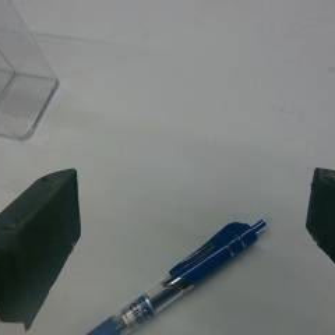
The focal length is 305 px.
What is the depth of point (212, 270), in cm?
15.7
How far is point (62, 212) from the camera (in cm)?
8.5
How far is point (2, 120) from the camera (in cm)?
19.8
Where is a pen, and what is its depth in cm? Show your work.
Pixel: (198, 272)
Edges: (171, 271), (187, 292)
Span in pixels = √((187 − 171)² + (292 − 271)²) = 26 px
Actual span ≈ 1.3 cm
Distance from the camera = focal length × actual span / span in pixels = 305 × 1.3 / 26 = 15.2 cm
